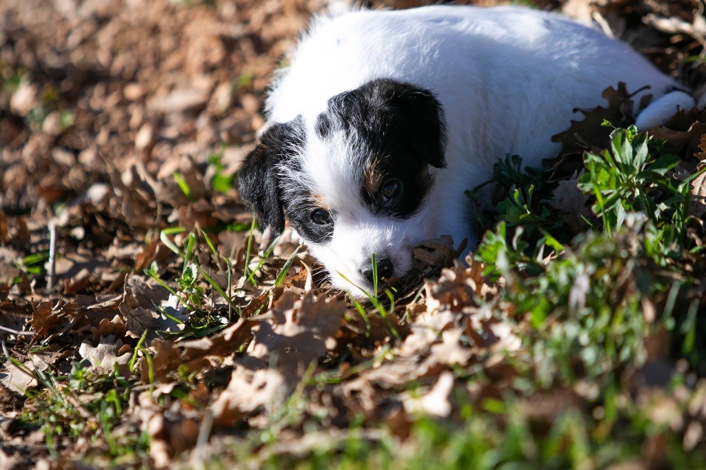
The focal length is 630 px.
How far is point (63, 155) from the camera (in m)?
6.473
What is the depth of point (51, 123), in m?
7.148
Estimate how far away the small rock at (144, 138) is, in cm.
626.0
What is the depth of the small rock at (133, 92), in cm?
734.8
